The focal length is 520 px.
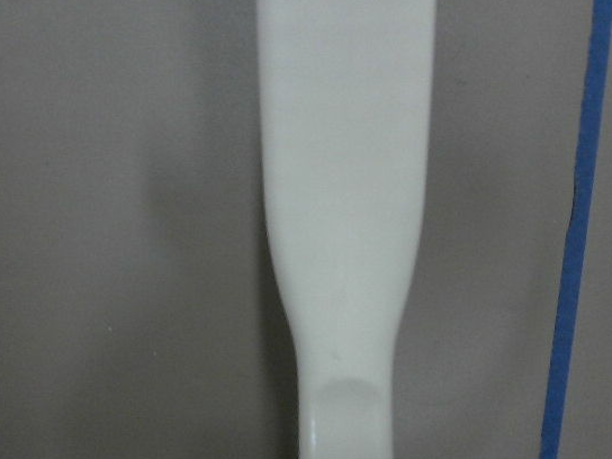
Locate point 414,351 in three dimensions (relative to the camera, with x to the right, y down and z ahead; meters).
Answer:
(0.055, 0.062, 0.263)

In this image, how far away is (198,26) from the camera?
23.9 centimetres

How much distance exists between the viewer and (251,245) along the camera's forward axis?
0.832 feet

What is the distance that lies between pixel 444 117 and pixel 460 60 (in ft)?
0.088

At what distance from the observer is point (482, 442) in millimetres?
270

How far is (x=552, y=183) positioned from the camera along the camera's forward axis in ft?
0.832

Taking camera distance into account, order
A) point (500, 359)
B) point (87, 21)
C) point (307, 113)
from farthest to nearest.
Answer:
point (500, 359) > point (87, 21) > point (307, 113)

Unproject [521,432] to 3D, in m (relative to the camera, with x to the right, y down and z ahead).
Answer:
(0.111, 0.105, 0.270)

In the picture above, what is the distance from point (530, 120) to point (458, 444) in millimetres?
167

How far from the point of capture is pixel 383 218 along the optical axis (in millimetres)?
128

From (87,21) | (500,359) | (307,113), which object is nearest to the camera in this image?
(307,113)

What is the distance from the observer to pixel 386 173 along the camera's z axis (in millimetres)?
128

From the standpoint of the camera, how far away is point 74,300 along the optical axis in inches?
10.04

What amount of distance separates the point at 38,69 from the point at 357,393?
21.1 cm

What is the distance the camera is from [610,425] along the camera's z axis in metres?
0.271

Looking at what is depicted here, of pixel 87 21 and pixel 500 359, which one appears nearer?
pixel 87 21

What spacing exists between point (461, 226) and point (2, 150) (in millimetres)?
223

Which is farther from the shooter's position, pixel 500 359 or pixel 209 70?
pixel 500 359

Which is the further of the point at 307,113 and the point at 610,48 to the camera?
the point at 610,48

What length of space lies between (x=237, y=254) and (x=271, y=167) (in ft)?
0.428

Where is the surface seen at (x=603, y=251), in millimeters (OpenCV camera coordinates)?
(146, 11, 259)

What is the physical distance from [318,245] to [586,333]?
199mm

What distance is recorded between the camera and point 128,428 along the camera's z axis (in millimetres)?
264
